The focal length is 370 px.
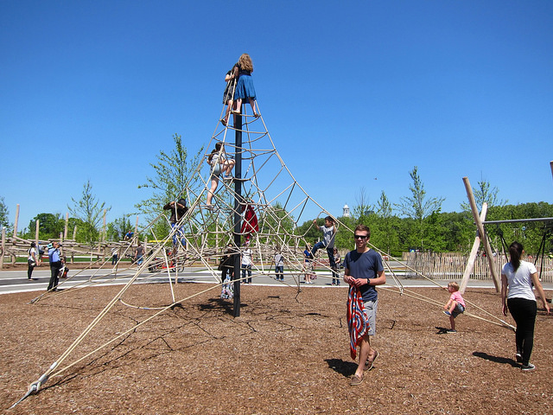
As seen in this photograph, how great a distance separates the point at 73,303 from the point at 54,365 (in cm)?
524

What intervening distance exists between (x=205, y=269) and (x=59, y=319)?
48.9ft

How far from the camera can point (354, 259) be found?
4102 mm

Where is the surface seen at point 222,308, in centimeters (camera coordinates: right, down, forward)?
(-115, 214, 788)

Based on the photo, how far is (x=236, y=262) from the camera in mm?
6711

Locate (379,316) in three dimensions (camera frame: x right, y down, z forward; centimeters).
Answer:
(202, 214, 723)

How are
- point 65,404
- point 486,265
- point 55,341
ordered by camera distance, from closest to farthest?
1. point 65,404
2. point 55,341
3. point 486,265

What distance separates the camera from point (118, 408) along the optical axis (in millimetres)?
3182

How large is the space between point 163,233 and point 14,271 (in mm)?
7074

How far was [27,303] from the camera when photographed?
8211mm

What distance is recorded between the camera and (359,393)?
3531 mm

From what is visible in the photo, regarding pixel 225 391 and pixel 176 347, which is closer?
pixel 225 391

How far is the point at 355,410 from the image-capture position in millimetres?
3180

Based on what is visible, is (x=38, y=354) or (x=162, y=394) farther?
(x=38, y=354)

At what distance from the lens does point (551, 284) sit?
15.2 meters

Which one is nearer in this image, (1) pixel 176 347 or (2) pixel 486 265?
(1) pixel 176 347

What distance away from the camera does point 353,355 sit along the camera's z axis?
4055 millimetres

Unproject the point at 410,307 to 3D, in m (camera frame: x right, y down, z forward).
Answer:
(3.07, 2.28, 8.44)

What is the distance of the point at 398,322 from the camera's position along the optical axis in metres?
6.73

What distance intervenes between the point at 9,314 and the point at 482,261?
18102 mm

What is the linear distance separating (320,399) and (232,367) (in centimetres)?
123

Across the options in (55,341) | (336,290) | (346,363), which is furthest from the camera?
(336,290)

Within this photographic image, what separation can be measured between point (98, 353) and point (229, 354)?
1.69 metres
